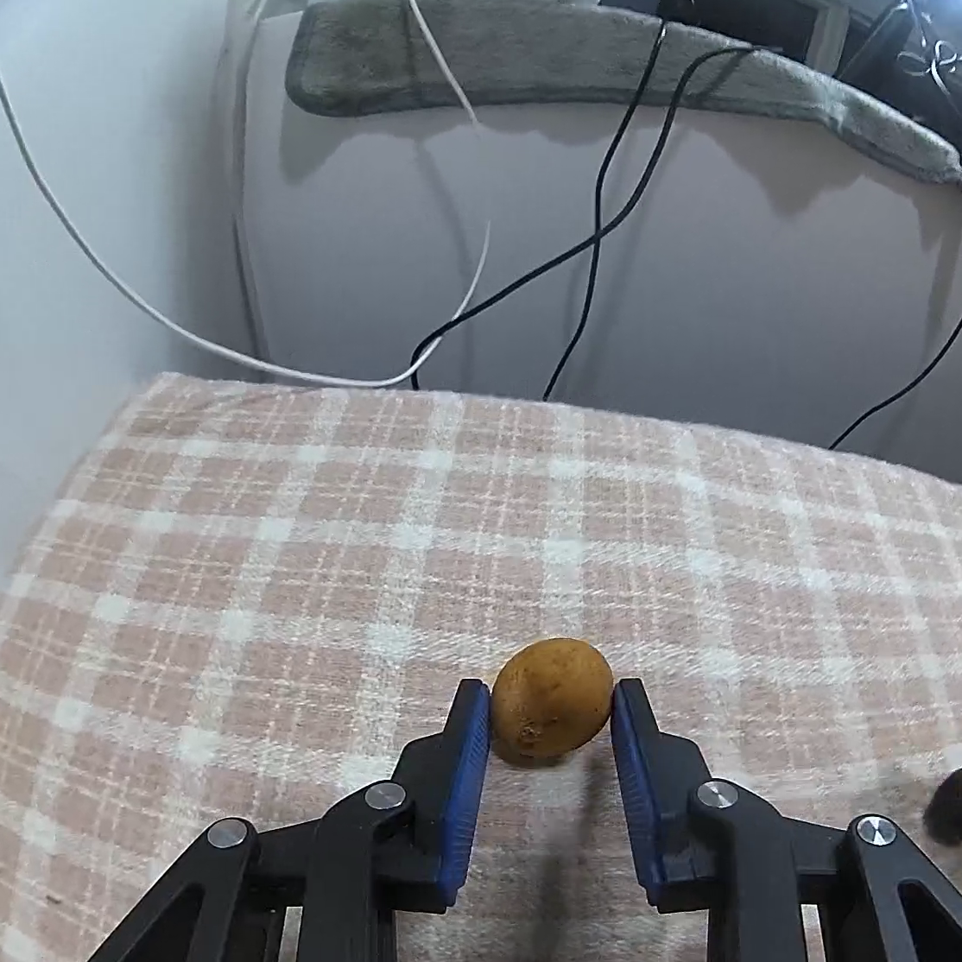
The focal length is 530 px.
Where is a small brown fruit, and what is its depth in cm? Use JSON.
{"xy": [549, 703], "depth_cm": 11.3}
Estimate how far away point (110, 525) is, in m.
0.15
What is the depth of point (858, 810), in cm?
12.7
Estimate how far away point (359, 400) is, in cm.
20.4
